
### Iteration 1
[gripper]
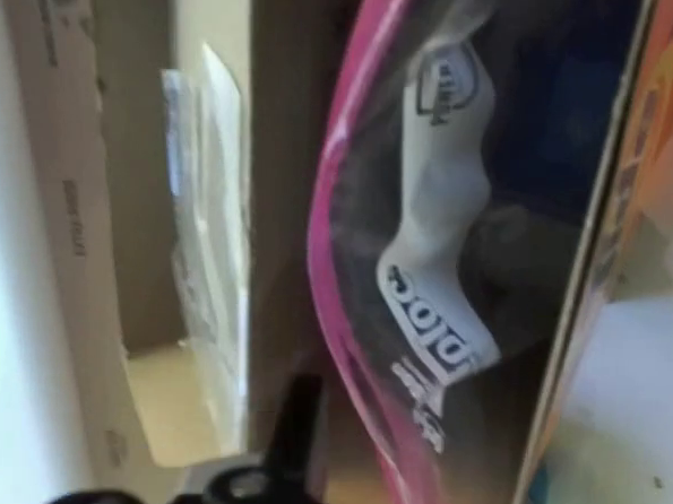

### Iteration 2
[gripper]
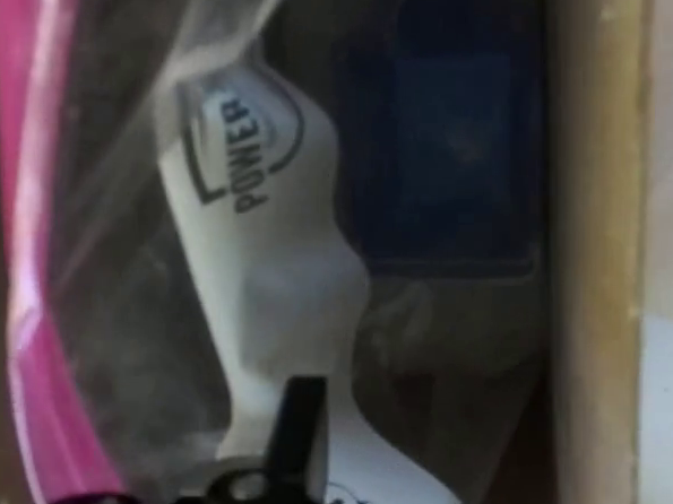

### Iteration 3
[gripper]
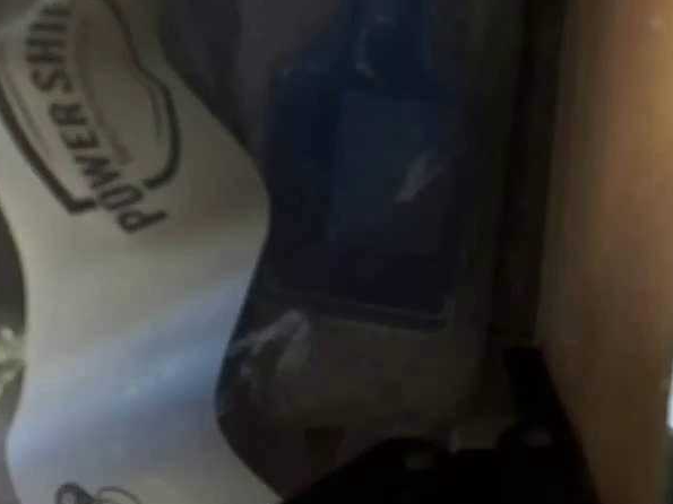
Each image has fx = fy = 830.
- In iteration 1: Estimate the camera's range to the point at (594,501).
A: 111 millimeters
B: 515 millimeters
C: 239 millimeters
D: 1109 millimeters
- B
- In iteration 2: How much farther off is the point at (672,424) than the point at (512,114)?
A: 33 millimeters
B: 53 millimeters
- B
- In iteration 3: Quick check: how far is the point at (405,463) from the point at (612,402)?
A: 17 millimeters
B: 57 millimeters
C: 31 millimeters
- C
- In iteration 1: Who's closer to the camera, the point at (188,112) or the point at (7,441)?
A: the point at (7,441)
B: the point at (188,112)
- B
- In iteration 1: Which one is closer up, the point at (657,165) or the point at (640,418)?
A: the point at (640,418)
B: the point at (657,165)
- B
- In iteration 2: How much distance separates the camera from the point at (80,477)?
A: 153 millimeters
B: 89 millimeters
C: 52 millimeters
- A
